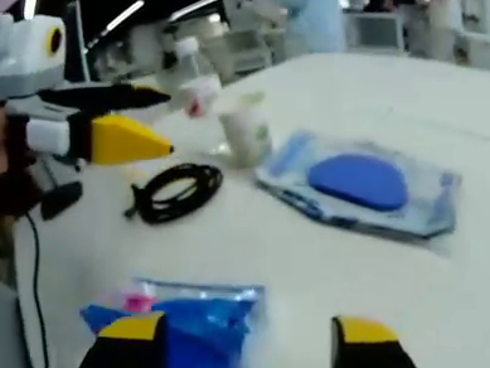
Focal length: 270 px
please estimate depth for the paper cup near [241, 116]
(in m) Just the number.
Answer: 0.292
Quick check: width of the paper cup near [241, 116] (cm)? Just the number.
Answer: 5.1
